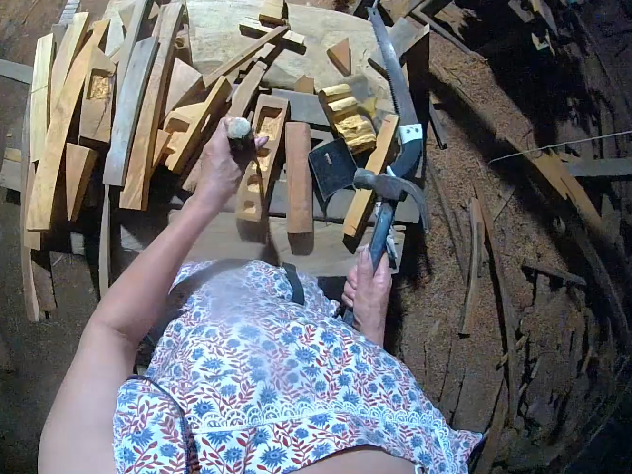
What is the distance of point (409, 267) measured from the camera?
1.479 m

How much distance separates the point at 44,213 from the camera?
32.4 centimetres

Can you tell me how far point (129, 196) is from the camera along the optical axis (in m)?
0.429

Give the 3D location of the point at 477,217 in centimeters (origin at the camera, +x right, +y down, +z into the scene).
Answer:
(94.3, -9.8, 151.3)

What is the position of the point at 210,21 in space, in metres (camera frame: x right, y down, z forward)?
(-0.238, -0.536, 0.547)

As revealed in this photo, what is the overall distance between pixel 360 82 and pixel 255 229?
1.331ft

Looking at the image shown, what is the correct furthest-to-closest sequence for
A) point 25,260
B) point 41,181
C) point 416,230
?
1. point 416,230
2. point 25,260
3. point 41,181

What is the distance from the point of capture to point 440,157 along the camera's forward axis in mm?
1467

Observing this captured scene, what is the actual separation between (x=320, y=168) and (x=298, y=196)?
3.22 inches

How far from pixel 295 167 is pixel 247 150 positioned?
0.210 metres

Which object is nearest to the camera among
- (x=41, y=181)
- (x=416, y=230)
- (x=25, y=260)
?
(x=41, y=181)

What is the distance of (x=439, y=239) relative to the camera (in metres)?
1.528

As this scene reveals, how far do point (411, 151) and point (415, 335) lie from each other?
116.7 centimetres

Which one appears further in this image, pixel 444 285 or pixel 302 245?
pixel 444 285

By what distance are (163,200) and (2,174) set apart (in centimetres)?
119.9

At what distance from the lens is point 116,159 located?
1.382 feet

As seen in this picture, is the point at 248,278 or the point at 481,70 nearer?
the point at 248,278

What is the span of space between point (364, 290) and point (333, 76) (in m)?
0.535

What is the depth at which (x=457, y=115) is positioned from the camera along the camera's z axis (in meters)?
1.505

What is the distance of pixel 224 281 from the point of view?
1.250ft

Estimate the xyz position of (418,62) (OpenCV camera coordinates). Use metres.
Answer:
(0.660, -1.016, 1.461)

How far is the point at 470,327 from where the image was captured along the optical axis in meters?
1.482
